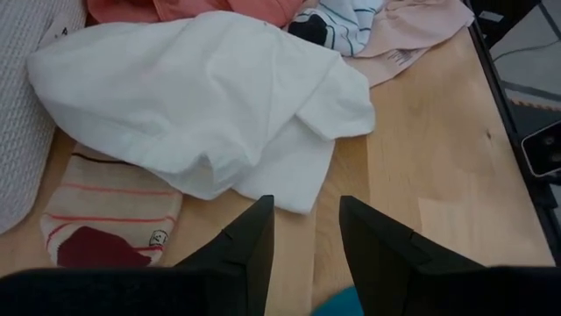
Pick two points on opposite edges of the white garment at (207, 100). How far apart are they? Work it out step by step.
True size ≈ 19.3 cm
Endpoints: (62, 39), (331, 152)
Size in the image = sqrt((331 - 62)^2 + (152 - 39)^2) = 292 px
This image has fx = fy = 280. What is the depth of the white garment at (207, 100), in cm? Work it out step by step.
Distance = focal length * true size / size in the image = 280 * 19.3 / 292 = 18.5 cm
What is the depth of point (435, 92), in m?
0.304
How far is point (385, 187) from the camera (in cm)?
23.1
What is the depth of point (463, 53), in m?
0.351
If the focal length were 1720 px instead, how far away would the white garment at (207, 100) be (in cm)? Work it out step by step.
Distance = focal length * true size / size in the image = 1720 * 19.3 / 292 = 113.7 cm
